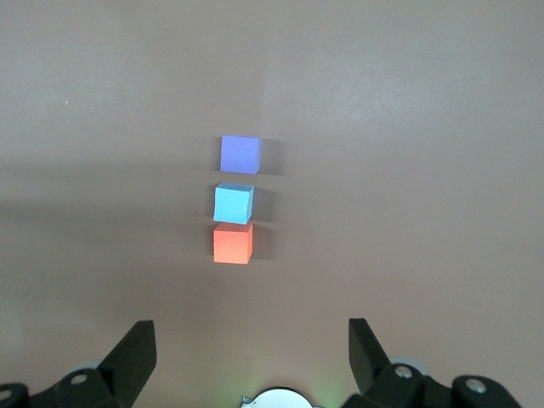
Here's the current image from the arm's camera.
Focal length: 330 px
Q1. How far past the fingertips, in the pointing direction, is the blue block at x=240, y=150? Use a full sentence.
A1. The forward offset of the blue block at x=240, y=150 from the gripper's fingertips along the tool axis is 15.7 in.

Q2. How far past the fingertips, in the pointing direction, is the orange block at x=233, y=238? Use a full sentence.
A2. The forward offset of the orange block at x=233, y=238 from the gripper's fingertips along the tool axis is 16.6 in.

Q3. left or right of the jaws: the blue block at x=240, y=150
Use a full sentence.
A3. The side of the gripper that the blue block at x=240, y=150 is on is the left.

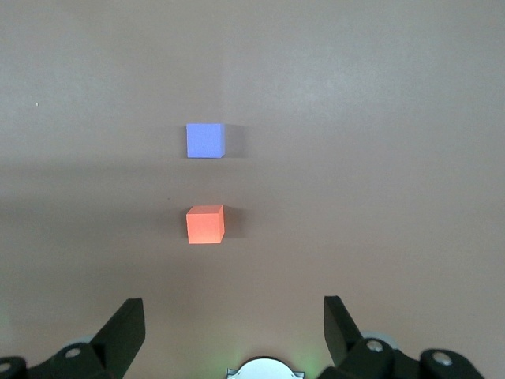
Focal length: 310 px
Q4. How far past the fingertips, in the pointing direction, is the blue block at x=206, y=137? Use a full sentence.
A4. The forward offset of the blue block at x=206, y=137 from the gripper's fingertips along the tool axis is 15.4 in.

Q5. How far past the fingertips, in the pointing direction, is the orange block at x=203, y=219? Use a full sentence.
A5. The forward offset of the orange block at x=203, y=219 from the gripper's fingertips along the tool axis is 16.2 in.

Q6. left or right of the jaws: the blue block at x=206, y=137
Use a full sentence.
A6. The side of the gripper that the blue block at x=206, y=137 is on is the left.

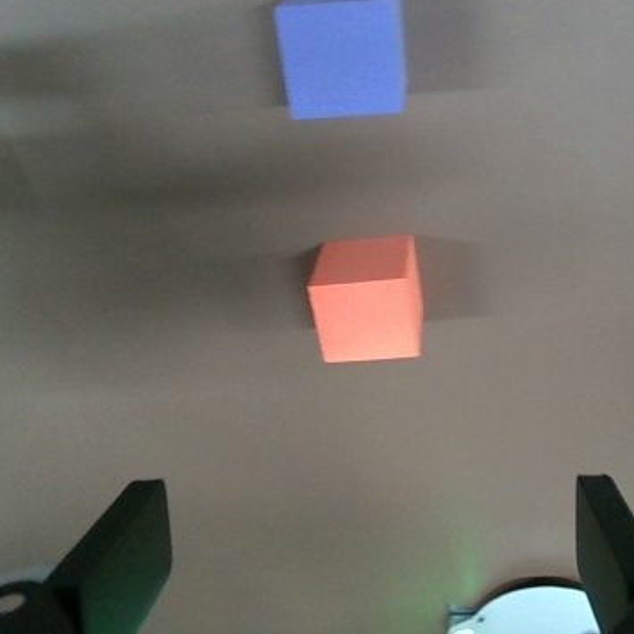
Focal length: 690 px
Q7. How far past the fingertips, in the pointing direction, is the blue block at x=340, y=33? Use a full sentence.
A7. The forward offset of the blue block at x=340, y=33 from the gripper's fingertips along the tool axis is 8.0 in.

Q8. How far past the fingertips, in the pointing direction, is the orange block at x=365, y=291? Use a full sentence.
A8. The forward offset of the orange block at x=365, y=291 from the gripper's fingertips along the tool axis is 10.4 in.

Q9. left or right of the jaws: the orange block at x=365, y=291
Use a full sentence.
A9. The side of the gripper that the orange block at x=365, y=291 is on is the left.

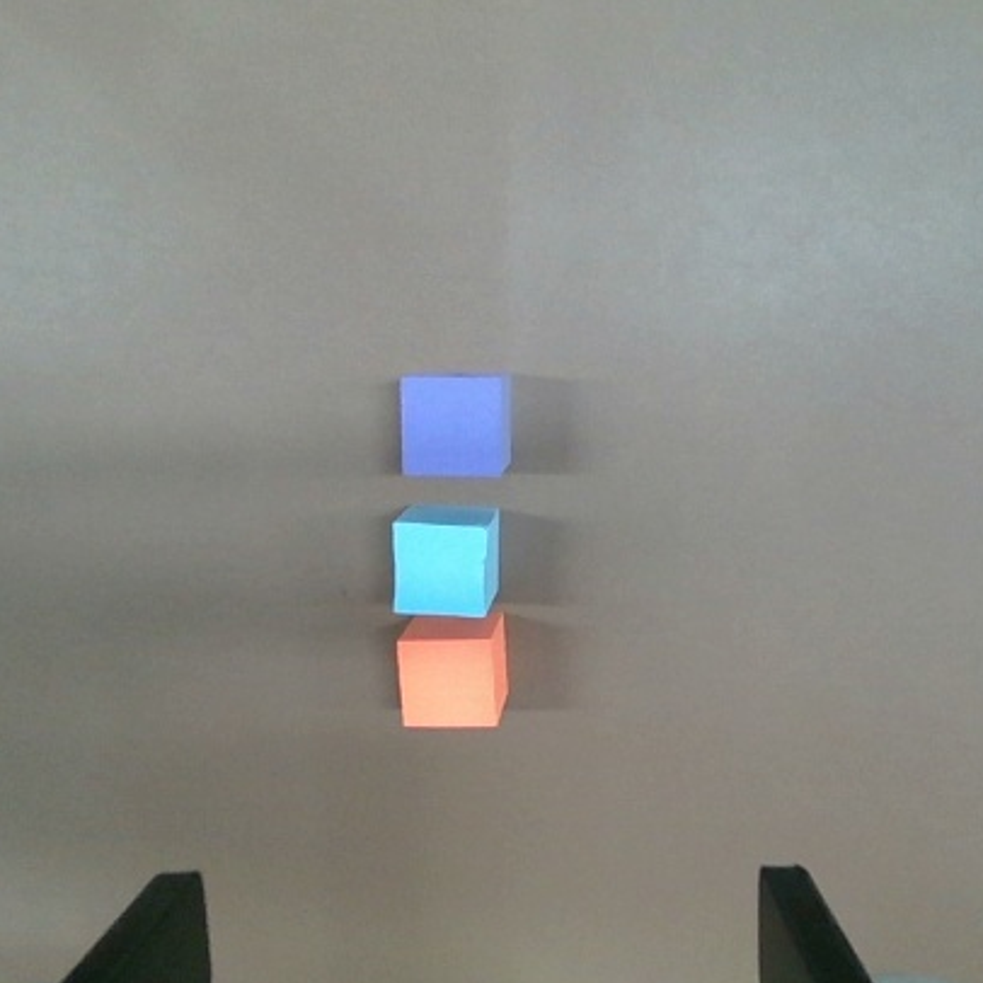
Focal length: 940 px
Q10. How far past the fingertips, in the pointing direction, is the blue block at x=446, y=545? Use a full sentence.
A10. The forward offset of the blue block at x=446, y=545 from the gripper's fingertips along the tool axis is 16.8 in.

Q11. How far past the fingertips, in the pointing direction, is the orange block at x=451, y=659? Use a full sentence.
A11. The forward offset of the orange block at x=451, y=659 from the gripper's fingertips along the tool axis is 17.1 in.

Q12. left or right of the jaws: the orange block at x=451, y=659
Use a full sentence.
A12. The side of the gripper that the orange block at x=451, y=659 is on is the left.

